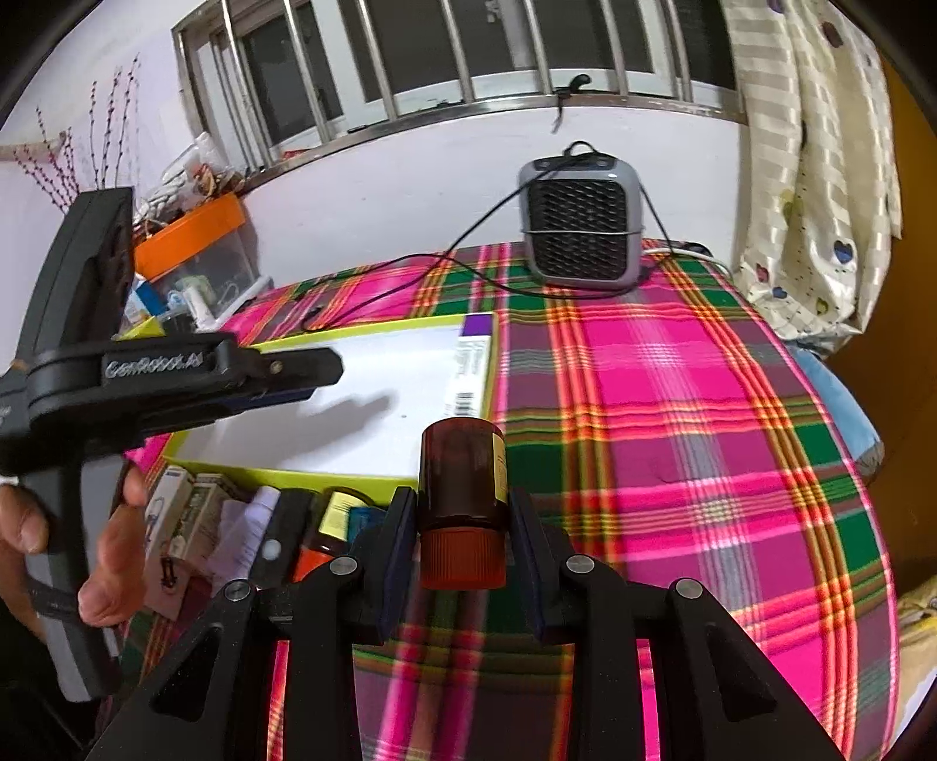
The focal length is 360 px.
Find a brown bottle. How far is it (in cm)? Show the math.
Pixel: (463, 474)
Edge pixels: (418, 503), (506, 503)
Apparent size = 506 - 418 = 88 px
Real size ≈ 2.8 cm
Distance from the camera = focal length × real size / apparent size = 360 × 2.8 / 88 = 11.5 cm
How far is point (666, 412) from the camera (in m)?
0.211
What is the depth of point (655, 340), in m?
0.265
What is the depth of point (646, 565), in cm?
14.7
